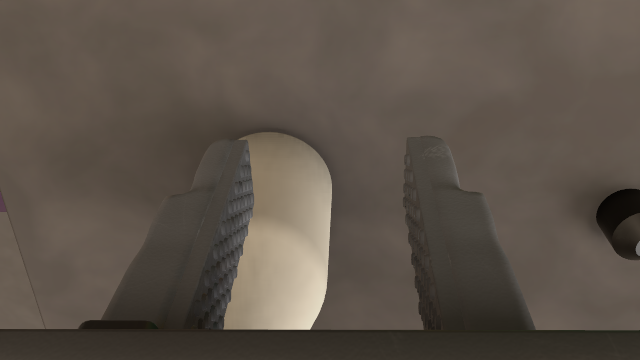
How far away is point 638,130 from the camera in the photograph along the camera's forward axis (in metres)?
0.268

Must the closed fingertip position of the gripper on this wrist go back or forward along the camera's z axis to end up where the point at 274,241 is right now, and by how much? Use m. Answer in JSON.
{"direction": "forward", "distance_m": 0.041}

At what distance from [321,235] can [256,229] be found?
0.105 ft

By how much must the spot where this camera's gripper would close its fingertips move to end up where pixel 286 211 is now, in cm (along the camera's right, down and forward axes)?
(-1.4, 1.4, 5.5)

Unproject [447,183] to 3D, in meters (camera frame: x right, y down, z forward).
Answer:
(0.028, 0.001, 0.135)

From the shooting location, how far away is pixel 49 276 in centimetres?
32.2

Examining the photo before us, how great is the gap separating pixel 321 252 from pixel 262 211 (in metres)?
0.027

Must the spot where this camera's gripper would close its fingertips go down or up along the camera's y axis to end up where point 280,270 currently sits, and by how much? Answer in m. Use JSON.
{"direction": "down", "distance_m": 0.032}

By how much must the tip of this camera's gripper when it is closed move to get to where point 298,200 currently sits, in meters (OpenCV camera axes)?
(-0.010, 0.010, 0.066)

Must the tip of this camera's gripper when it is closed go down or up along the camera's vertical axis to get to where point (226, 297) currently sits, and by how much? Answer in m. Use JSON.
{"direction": "down", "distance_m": 0.027}

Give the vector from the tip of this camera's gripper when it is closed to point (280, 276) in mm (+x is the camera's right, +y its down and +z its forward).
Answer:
(-15, 34, 33)

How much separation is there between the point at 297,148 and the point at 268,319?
96mm

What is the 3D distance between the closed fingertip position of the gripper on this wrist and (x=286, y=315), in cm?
5.4

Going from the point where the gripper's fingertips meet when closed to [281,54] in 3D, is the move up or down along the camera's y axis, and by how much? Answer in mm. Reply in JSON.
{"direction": "up", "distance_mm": 50}

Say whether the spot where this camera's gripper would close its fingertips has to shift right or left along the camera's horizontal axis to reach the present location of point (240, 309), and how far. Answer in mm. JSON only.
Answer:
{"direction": "left", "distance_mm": 26}

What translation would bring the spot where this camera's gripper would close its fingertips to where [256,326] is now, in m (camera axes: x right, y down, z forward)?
(-0.021, 0.046, 0.018)

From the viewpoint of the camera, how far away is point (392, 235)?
0.300 m

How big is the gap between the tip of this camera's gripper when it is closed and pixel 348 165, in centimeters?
11.9

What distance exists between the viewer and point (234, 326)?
180mm

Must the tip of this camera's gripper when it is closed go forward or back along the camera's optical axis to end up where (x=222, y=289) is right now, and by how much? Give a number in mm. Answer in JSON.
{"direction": "back", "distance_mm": 40}
